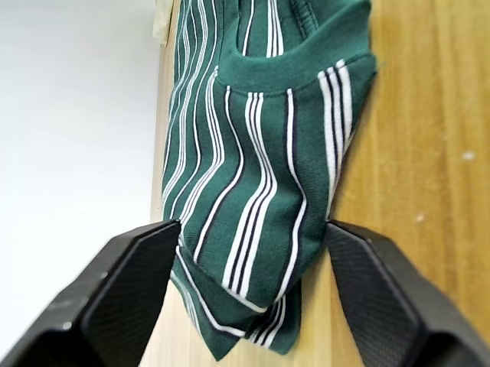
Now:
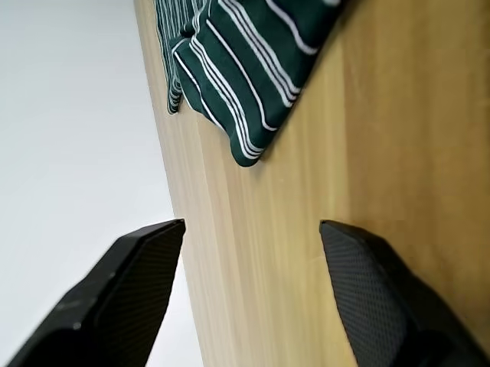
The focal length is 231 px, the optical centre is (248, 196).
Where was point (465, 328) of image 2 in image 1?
on the gripper
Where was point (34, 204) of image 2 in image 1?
out of view
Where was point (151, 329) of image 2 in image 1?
on the gripper
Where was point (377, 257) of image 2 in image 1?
on the gripper
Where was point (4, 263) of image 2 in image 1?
out of view
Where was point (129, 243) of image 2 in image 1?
on the gripper
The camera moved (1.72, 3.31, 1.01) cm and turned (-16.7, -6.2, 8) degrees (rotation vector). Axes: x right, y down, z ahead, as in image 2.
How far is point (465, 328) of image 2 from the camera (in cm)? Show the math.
In image 1: it moves with the camera, so can't triangulate
Depth by eye ≈ 4.6 cm
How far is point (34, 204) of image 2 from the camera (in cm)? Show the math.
In image 1: out of view, so can't triangulate
Depth by eye ≈ 53.3 cm
